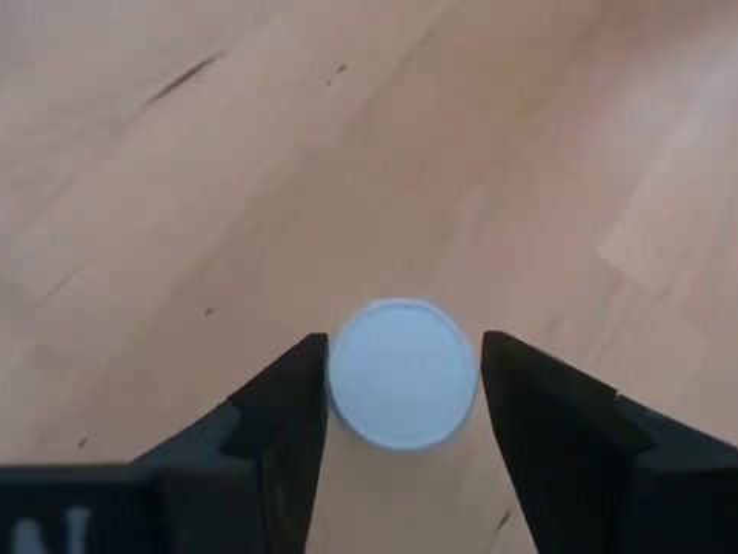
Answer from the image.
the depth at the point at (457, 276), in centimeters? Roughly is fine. Somewhere near 16 centimeters.
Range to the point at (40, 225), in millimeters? Approximately 151 millimeters.
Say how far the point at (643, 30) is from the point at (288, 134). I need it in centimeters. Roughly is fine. Around 15 centimeters.
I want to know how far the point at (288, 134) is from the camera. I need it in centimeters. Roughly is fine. 17 centimeters.
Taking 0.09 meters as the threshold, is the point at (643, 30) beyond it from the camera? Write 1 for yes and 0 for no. 1
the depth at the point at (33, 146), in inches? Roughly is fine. That's 6 inches.
